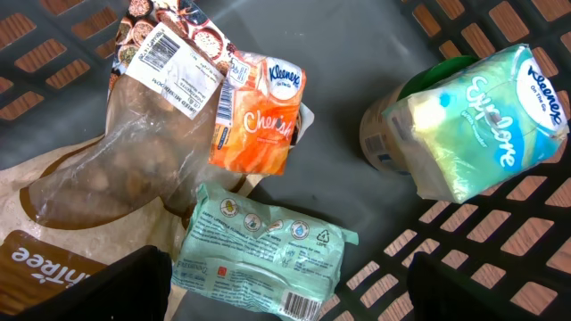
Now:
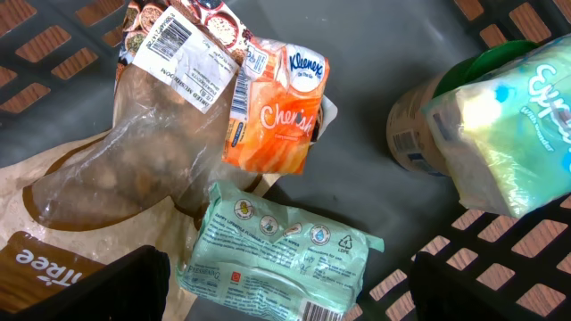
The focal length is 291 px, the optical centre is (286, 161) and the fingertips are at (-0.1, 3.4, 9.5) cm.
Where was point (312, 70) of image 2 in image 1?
[290, 80]
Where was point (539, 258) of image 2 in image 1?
[487, 242]
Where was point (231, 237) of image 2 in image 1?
[217, 233]
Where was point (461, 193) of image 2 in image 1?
[418, 185]
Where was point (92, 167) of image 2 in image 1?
[86, 169]
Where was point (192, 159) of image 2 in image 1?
[180, 161]
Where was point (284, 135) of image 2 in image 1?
[265, 139]
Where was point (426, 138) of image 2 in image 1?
[390, 140]
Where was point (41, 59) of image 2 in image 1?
[37, 69]
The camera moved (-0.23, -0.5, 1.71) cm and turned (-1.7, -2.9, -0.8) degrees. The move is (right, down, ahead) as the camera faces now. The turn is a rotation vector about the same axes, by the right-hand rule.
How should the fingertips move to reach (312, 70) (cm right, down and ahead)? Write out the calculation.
Same point in image 1: (290, 80)
Lens distortion: small
With the camera's turn undone = (290, 80) rotated by (1.7, 2.9, 0.8) degrees = (306, 71)
Shift in x = 306 - 312 = -6 px, too small to triangulate
Estimated depth: about 16.7 cm
Right of the camera = (x - centre x) * depth / focal length = (312 - 286) * 16.7 / 291 = 1.5 cm
Down from the camera = (y - centre y) * depth / focal length = (70 - 161) * 16.7 / 291 = -5.2 cm
From the fingertips = (right, down, depth) - fingertips = (1.5, -5.2, 16.7) - (-0.1, 3.4, 9.5) = (1.6, -8.6, 7.2) cm
Is that point where the fingertips would close? no
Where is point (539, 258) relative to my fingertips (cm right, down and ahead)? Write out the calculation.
Same point in image 1: (487, 242)
Lens distortion: small
With the camera's turn undone = (487, 242) rotated by (1.7, 2.9, 0.8) degrees = (507, 239)
Shift in x = 507 - 539 = -32 px
Pixels from centre = 507 - 286 = 221 px
Depth = (focal length * move right - pixels from centre * move ahead) / shift = (291 * (-0.23) - 221 * 1.71) / (-32) = (-66.93 - 377.91) / (-32) = -444.84 / (-32) = 13.9 cm
Right of the camera = (x - centre x) * depth / focal length = (539 - 286) * 13.9 / 291 = 12.1 cm
Down from the camera = (y - centre y) * depth / focal length = (258 - 161) * 13.9 / 291 = 4.6 cm
From the fingertips = (right, down, depth) - fingertips = (12.1, 4.6, 13.9) - (-0.1, 3.4, 9.5) = (12.2, 1.2, 4.4) cm
Is that point where the fingertips would close? no
